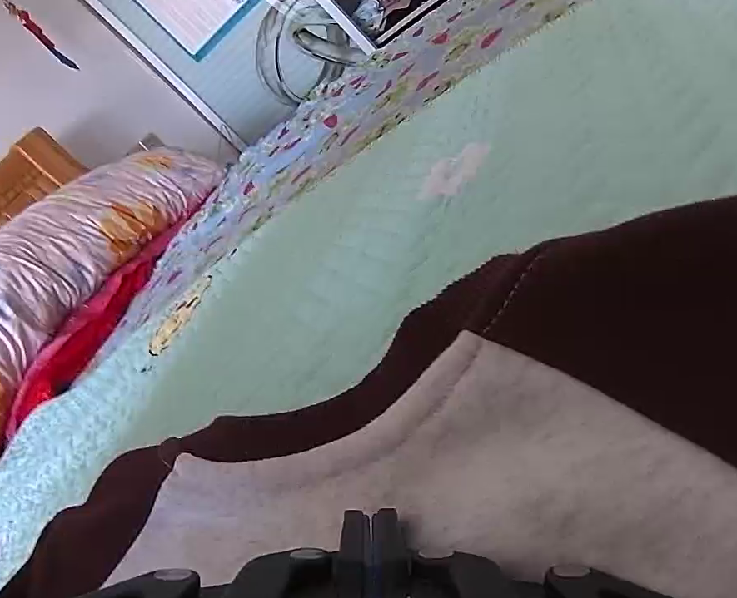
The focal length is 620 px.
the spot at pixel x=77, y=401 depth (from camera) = 0.733 m
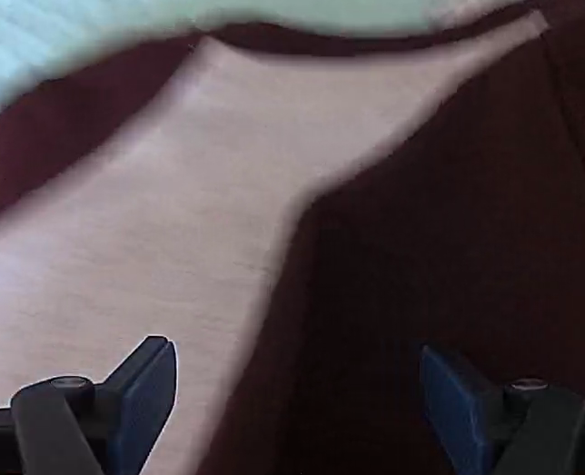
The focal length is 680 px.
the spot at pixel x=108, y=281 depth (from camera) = 0.243 m
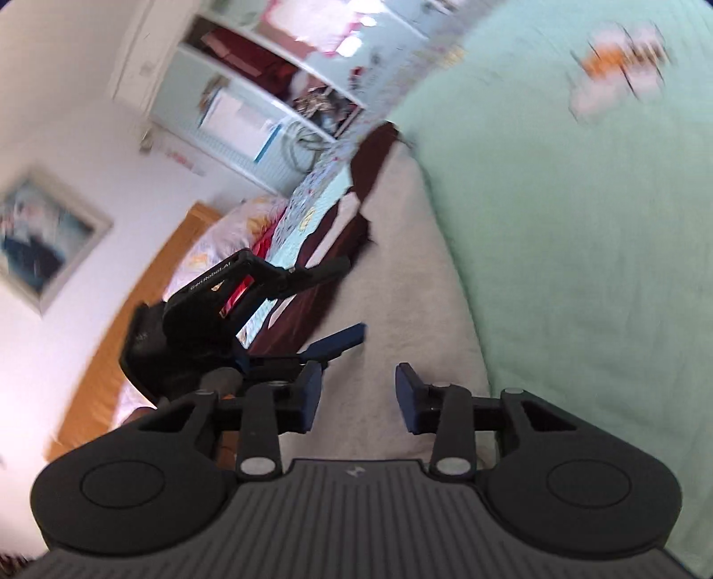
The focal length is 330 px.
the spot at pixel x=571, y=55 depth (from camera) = 0.193 m
